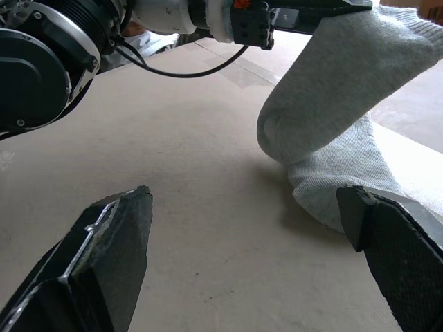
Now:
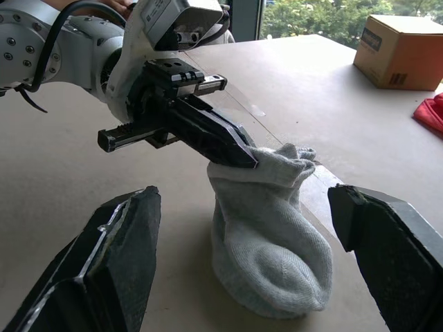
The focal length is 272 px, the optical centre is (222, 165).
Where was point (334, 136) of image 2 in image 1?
hidden
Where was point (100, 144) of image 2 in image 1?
moved
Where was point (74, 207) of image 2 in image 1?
hidden
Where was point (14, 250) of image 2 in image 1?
hidden
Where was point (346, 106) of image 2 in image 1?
hidden
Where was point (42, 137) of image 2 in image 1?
[81, 145]
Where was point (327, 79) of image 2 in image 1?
hidden
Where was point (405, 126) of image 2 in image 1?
out of view
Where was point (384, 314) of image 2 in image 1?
on the gripper
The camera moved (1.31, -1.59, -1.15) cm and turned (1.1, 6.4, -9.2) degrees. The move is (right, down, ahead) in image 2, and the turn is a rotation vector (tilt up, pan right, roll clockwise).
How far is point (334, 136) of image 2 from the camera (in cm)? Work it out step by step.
In image 1: hidden, so can't triangulate
Estimated depth ≈ 34.2 cm
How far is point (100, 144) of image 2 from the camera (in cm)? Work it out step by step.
In image 1: it moved, so can't triangulate
Estimated depth ≈ 17.7 cm
